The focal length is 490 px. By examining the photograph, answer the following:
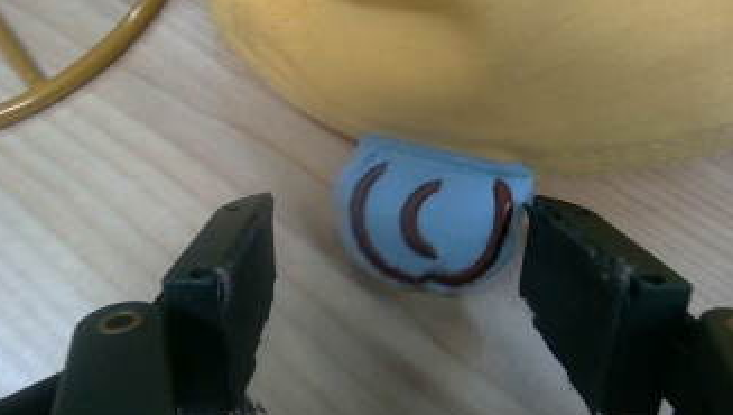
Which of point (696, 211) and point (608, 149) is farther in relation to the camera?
point (696, 211)

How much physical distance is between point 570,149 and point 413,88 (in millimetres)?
31

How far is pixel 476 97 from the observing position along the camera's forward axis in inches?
3.43

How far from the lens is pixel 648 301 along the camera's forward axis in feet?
0.221

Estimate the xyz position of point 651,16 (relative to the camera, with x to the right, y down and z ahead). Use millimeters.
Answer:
(41, -28, 71)

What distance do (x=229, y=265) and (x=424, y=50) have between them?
0.162 ft

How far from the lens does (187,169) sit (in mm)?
130

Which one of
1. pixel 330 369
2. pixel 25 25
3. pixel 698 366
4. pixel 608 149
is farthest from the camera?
pixel 25 25

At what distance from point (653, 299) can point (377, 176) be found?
2.40 inches

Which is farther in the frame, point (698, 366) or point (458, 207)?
point (458, 207)

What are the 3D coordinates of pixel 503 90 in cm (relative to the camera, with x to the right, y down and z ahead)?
(2.3, -2.0, 8.4)

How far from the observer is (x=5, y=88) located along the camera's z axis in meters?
0.133

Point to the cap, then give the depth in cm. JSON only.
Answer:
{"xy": [503, 43], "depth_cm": 7.8}

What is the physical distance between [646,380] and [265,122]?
10.7cm

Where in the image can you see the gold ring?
(21,99)

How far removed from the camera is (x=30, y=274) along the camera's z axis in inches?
4.58

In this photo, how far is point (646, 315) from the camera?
68 millimetres

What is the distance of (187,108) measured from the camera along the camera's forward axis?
0.446ft

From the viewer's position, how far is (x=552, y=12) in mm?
73
